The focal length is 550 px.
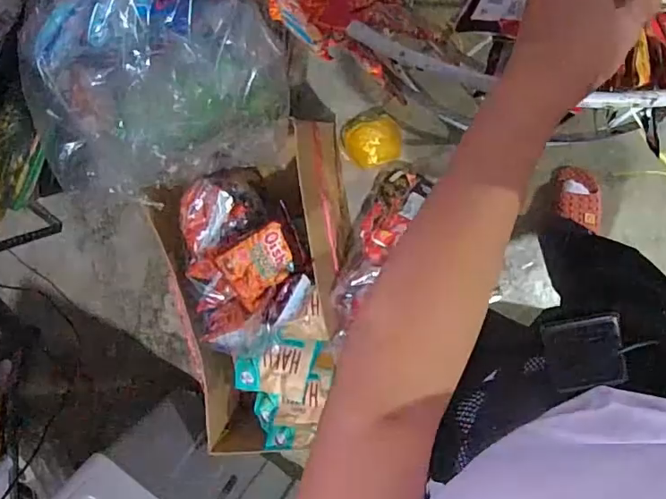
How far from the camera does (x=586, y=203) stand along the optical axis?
116.8 cm

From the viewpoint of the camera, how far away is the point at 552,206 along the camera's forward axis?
3.973 ft

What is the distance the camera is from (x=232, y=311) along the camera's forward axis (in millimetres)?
1192

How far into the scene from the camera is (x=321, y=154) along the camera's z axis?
120.6 cm

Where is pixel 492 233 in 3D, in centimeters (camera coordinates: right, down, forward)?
(9.2, -1.0, 31.3)

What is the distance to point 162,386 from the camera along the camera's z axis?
5.208 ft

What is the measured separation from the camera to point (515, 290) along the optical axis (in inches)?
49.66

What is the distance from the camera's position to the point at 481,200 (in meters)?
0.311

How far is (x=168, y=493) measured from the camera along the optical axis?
113.6 centimetres

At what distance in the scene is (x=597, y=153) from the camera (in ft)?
3.829
